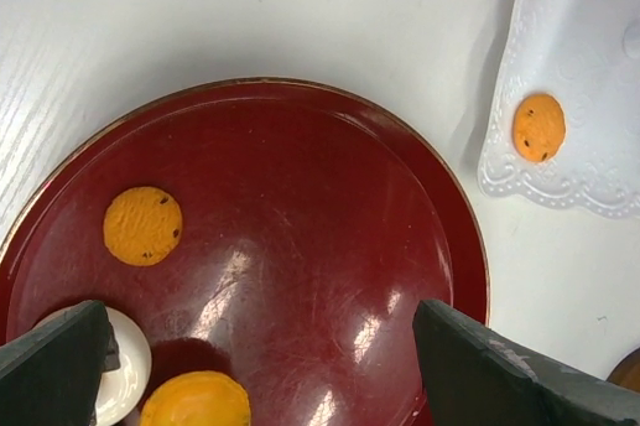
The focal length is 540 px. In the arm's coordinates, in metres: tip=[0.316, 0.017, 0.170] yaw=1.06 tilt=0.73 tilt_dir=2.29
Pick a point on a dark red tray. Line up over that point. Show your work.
Dark red tray: pixel (329, 230)
Spot straight below the gripper: (183, 224)
Error right in the image ≈ 0.091 m
Error up in the image ≈ -0.011 m
Image right, in the arm's axes = (cos(yaw), sin(yaw)) = (cos(1.06), sin(1.06)) = (0.489, 0.872)
Image up, in the arm's axes = (-sin(yaw), cos(yaw)) = (-0.872, 0.489)
Move = error right × image right + error up × image up = 0.091 × (0.489, 0.872) + (-0.011) × (-0.872, 0.489) = (0.054, 0.074) m
Target = tip + move = (0.316, 0.017) + (0.054, 0.074) = (0.370, 0.091) m
Distance to move = √(0.054² + 0.074²) = 0.092 m
Lined up to begin with (within 0.02 m)? 0.092 ≥ 0.02, so no
